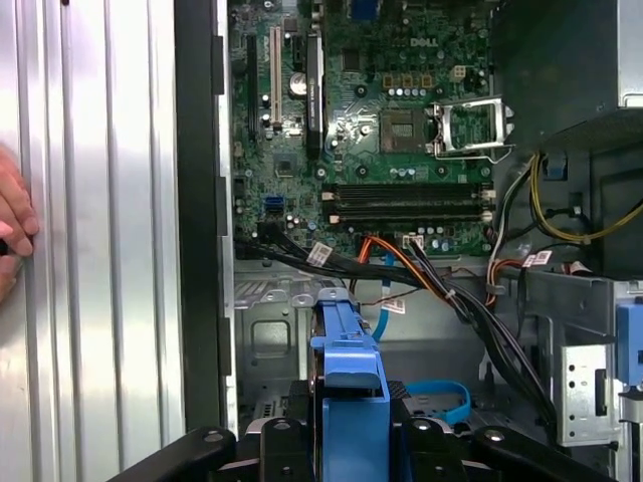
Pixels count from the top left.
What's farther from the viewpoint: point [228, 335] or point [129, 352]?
Point [129, 352] is deeper.
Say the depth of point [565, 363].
Maybe 23.6 cm.
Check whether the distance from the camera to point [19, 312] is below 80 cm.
Yes
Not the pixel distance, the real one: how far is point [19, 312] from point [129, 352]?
Roughly 10.9 cm in a straight line.
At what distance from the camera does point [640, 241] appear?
Around 33.5 cm.
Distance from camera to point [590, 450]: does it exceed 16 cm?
Yes
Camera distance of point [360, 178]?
Maybe 37.3 cm.
